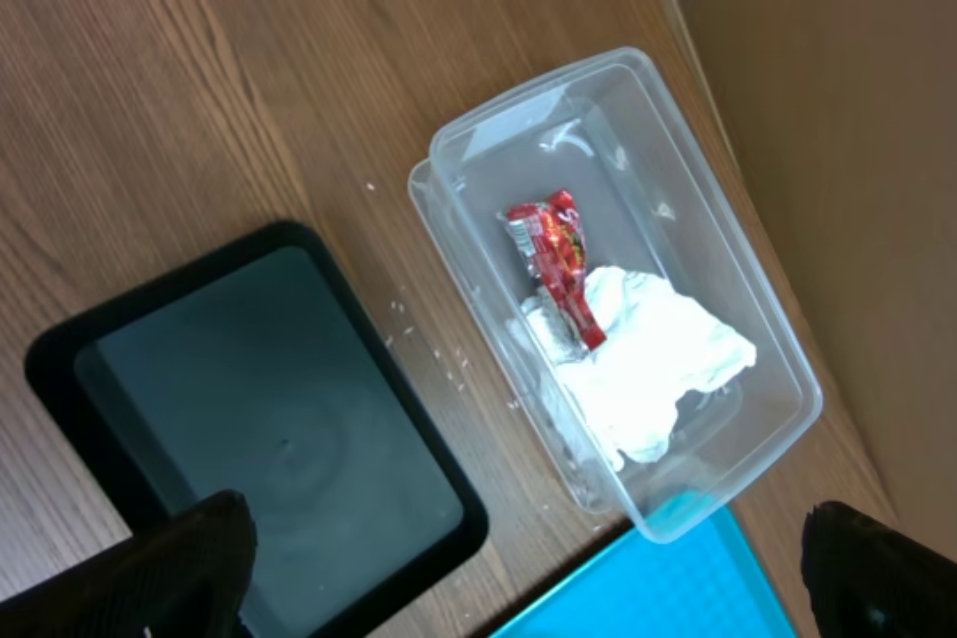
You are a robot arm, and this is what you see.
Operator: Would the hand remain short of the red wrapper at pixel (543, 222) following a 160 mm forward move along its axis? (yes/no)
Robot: yes
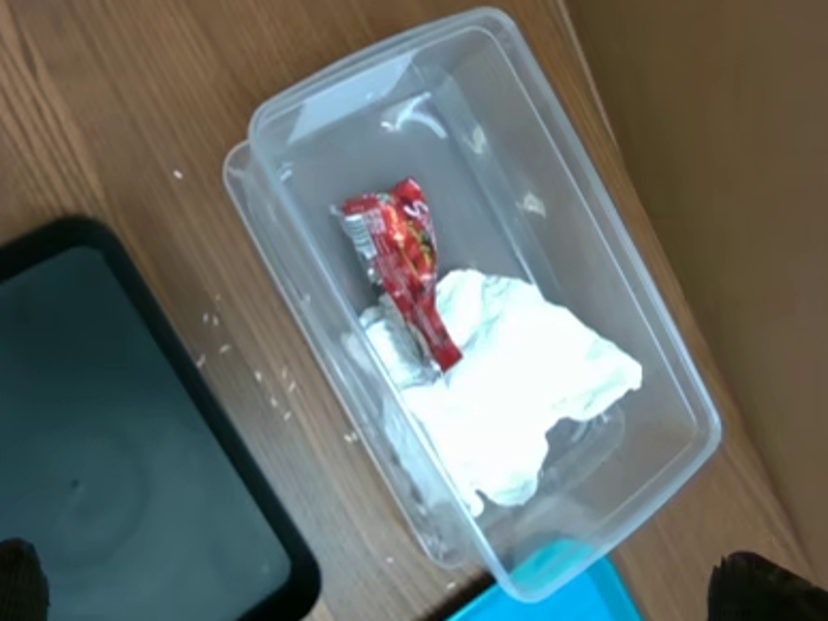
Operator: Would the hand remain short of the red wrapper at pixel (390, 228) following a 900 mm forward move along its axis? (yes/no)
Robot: no
